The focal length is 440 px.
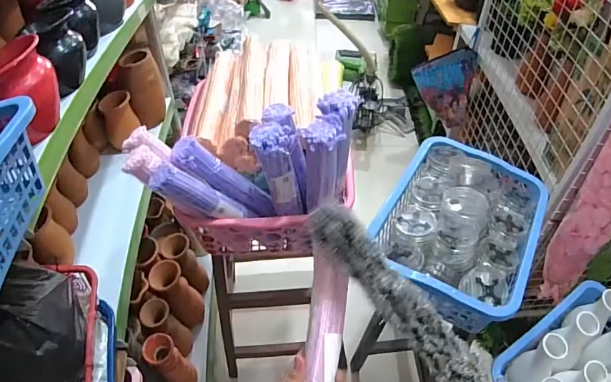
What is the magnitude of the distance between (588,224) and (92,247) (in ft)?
3.929

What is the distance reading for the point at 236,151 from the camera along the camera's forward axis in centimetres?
75.9

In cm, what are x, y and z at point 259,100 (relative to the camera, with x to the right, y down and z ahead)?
(-8.3, -16.5, 77.6)

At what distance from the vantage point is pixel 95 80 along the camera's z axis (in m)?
0.798

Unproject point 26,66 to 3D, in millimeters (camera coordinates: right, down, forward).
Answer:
(-441, -214, 572)

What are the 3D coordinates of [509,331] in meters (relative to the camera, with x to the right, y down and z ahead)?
(0.775, 0.517, 1.475)

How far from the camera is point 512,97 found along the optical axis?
1.325 metres

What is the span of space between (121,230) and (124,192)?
12.5 cm

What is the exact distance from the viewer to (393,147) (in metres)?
2.248

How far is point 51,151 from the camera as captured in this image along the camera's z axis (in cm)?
64.1

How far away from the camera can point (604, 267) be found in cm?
114.2

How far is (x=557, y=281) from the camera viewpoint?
0.983 metres

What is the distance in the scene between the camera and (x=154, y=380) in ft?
3.941

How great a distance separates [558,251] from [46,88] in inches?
45.24

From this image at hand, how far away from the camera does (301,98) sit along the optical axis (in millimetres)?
787
